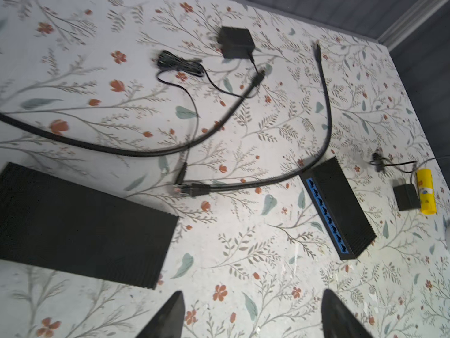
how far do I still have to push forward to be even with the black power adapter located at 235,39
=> 0.318 m ahead.
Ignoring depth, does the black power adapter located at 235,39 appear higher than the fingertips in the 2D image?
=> Yes.
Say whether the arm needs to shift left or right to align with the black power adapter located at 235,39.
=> That's left.
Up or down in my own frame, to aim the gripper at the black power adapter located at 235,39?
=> The gripper should go up.
